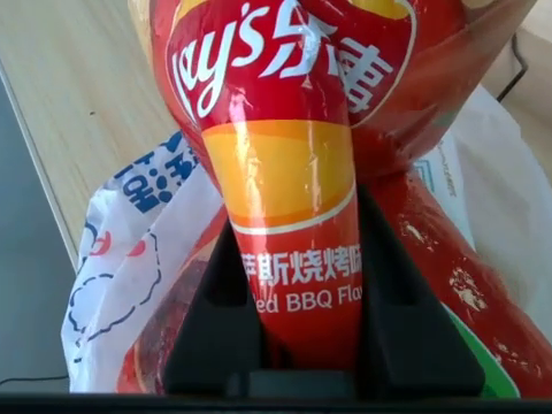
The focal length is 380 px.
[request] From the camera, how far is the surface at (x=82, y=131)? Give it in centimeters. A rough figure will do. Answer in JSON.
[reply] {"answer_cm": 30}
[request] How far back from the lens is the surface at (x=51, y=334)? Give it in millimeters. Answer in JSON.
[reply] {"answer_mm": 1091}
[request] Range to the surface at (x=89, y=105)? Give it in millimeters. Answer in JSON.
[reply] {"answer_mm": 318}
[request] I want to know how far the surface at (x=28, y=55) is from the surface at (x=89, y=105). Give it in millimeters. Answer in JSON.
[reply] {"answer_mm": 103}
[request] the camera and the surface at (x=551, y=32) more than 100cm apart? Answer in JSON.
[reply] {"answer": false}
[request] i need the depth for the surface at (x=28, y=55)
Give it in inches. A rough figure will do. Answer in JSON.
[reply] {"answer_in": 14}
